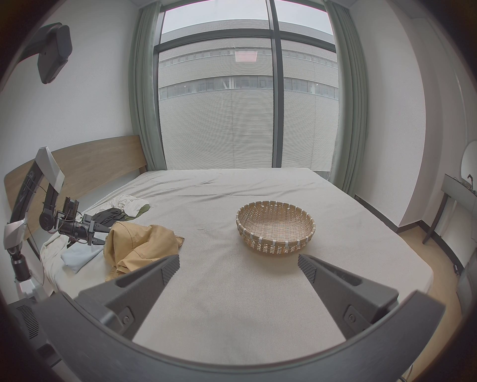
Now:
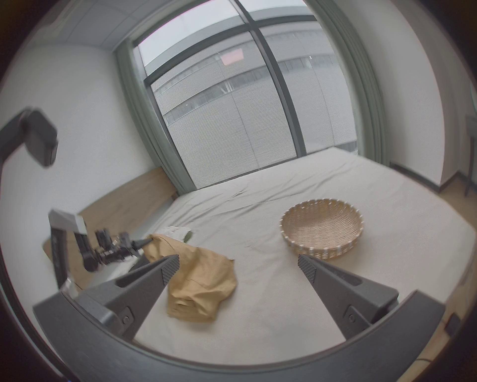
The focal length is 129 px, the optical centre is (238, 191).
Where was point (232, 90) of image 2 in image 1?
[234, 88]
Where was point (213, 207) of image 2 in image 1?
[177, 188]
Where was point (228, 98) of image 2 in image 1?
[227, 94]
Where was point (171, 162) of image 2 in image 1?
[150, 134]
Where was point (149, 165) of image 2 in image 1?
[127, 130]
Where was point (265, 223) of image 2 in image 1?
[224, 213]
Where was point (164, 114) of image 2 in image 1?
[160, 87]
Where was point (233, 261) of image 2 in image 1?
[183, 240]
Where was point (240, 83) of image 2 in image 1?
[243, 84]
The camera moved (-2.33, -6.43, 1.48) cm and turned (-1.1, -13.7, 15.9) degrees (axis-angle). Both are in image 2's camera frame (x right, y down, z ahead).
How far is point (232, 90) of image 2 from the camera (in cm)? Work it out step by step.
In image 1: (234, 88)
Lens distortion: too large to triangulate
Depth ≈ 117.6 cm
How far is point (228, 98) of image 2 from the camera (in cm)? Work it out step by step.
In image 1: (227, 94)
Lens distortion: too large to triangulate
Depth ≈ 122.0 cm
